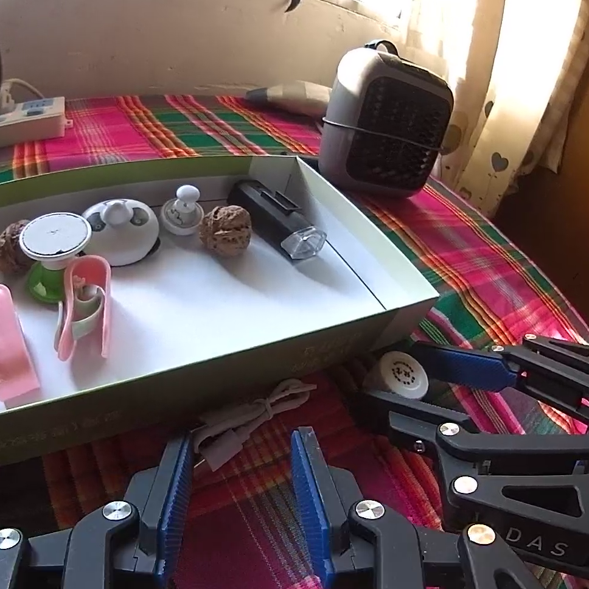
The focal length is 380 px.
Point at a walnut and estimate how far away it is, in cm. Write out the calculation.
Position in the image: (226, 227)
Edges: (198, 230), (251, 230)
Size in the image = 251 − 198 = 53 px
Real size ≈ 2.8 cm
Depth = focal length × real size / size in the image = 380 × 2.8 / 53 = 20.1 cm
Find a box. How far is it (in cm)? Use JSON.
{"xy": [205, 331], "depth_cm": 17.2}
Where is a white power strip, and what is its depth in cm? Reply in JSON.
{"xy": [36, 120], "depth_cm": 26.7}
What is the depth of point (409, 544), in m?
0.06
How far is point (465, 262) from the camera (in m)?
0.28
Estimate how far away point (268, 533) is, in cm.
12.1
